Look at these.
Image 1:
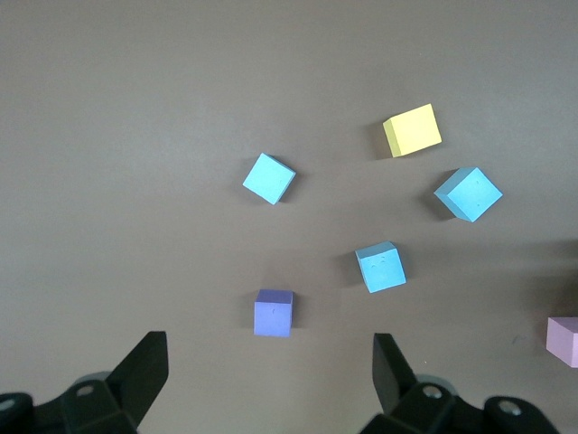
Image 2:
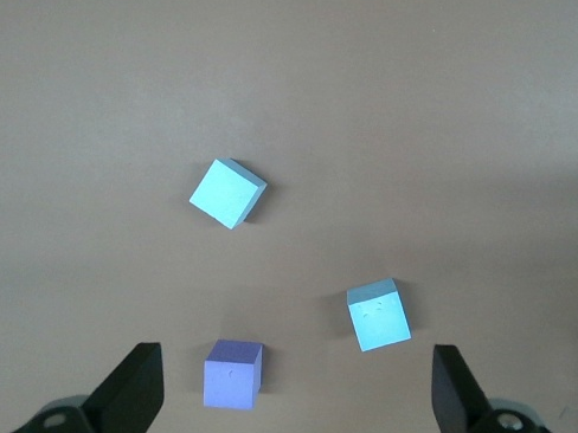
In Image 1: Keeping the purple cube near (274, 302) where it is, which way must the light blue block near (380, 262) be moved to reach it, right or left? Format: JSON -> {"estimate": "left"}
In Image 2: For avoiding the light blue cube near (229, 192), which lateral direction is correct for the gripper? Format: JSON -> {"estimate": "right"}
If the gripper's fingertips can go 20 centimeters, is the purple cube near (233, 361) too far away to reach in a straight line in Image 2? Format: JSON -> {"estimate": true}
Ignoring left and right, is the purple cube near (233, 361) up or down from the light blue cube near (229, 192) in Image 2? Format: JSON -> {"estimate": "down"}
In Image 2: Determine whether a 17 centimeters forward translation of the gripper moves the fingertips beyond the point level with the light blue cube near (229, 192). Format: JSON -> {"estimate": false}
